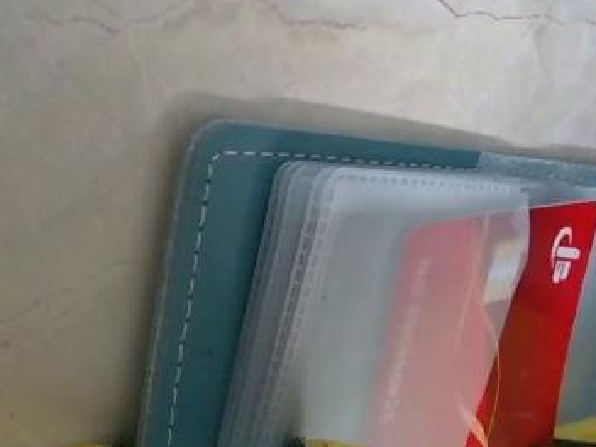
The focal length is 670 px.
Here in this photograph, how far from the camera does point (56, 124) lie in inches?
2.65

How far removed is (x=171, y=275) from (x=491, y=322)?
0.209 feet

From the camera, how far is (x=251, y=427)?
0.09m

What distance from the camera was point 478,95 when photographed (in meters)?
0.12

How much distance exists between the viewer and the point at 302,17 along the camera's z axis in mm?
85

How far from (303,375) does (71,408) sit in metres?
0.03

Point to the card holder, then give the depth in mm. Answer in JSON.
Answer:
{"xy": [171, 324], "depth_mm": 84}

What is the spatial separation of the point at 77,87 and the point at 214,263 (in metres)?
0.03

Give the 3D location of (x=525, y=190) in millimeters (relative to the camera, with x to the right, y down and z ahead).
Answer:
(38, -6, 120)

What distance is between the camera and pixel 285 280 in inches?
3.48

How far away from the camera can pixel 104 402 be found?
0.275 ft

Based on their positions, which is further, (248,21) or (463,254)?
(463,254)

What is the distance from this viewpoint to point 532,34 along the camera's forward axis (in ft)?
0.39

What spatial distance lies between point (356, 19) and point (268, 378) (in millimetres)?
50

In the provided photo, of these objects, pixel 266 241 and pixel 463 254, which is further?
pixel 463 254

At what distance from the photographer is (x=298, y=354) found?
0.09 metres

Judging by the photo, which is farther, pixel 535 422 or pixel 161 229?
pixel 535 422

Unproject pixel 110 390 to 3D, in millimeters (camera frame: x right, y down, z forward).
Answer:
(-24, 22, 84)
